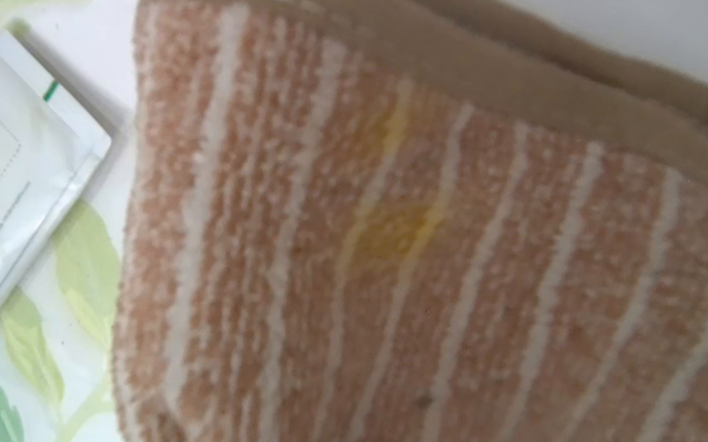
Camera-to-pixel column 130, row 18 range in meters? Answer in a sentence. Looking through the camera, pixel column 130, row 18 is about 0.144 m away.
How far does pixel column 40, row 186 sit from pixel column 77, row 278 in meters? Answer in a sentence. In the real scene, pixel column 77, row 278 and pixel column 40, row 186 are separated by 0.031 m, point to point.
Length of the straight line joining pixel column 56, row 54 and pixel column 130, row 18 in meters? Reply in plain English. Straight-line distance, pixel column 56, row 54 to pixel column 130, row 18: 0.028 m.
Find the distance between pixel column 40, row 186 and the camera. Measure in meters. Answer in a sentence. The distance from the camera to pixel column 40, row 186 comes out to 0.158 m.
